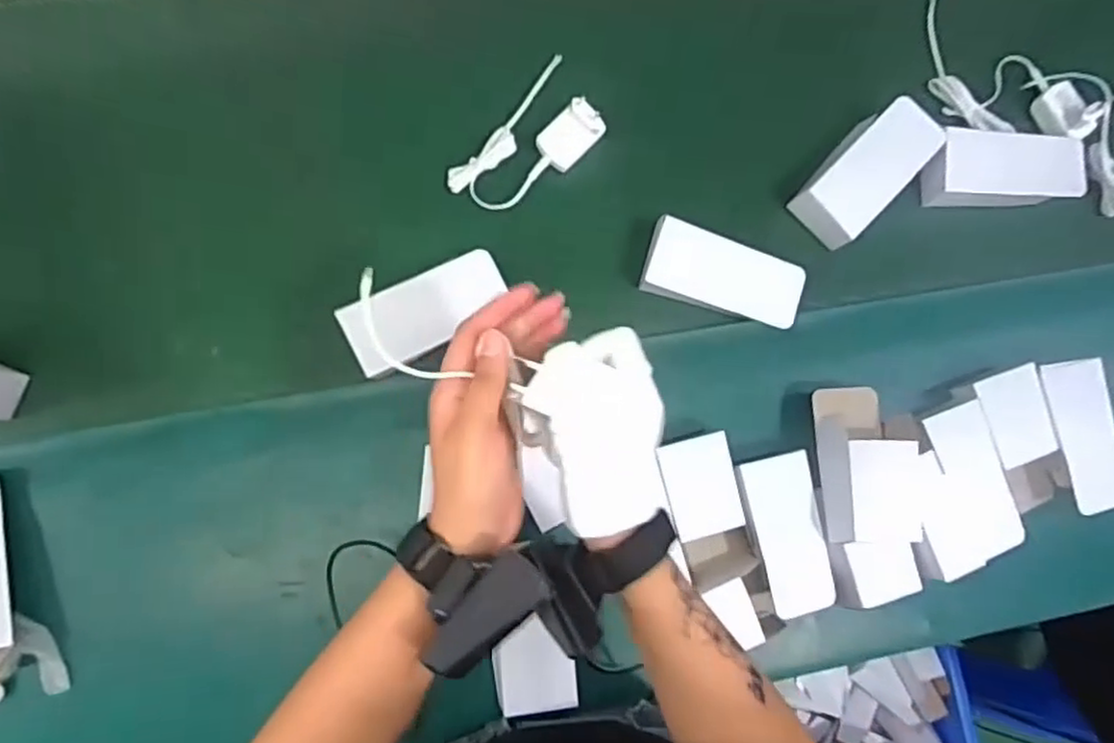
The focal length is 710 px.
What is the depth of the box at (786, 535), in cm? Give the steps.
Endpoints: (771, 456), (806, 614)
Actual span ≈ 14.7 cm
Apparent span = √((806 − 771)² + (614 − 456)²) = 162 px
Distance from the camera = focal length × actual span ÷ apparent span = 710 × 14.7 ÷ 162 = 64.4 cm
